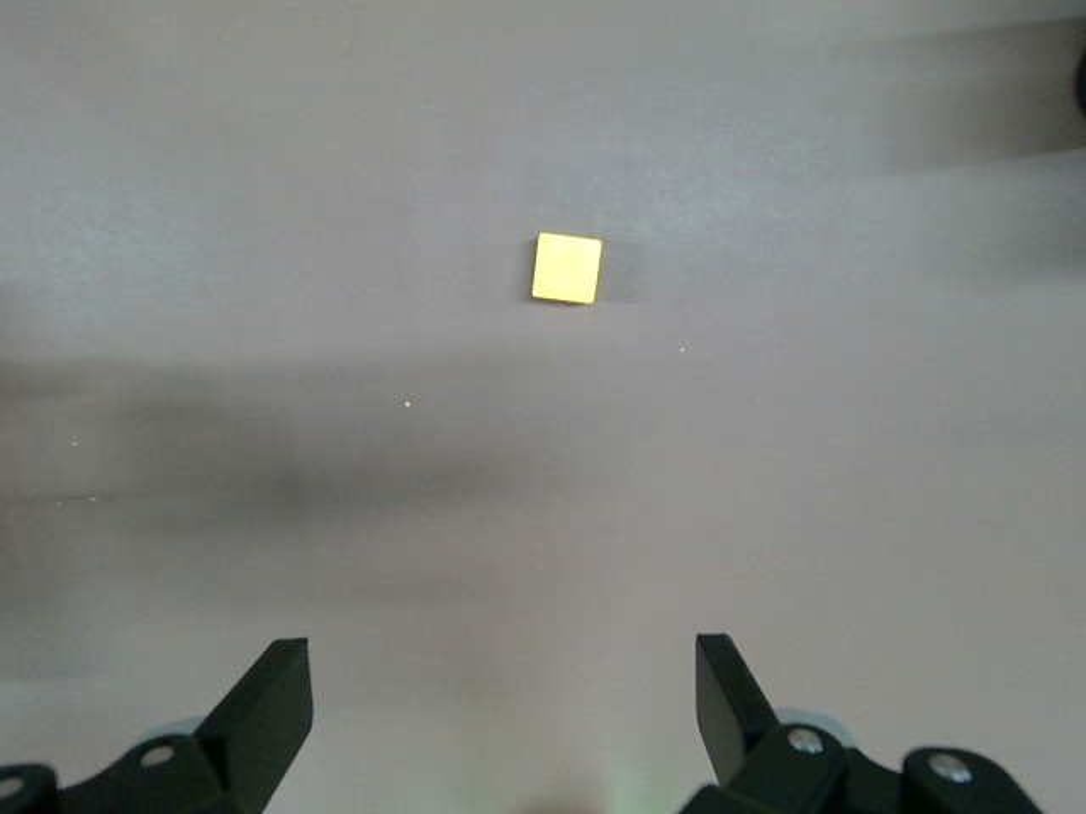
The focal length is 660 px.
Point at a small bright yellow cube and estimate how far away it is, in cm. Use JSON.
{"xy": [567, 262], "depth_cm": 51.9}
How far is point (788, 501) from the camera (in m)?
0.599
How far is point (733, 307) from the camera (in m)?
0.563
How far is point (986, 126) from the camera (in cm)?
52.6
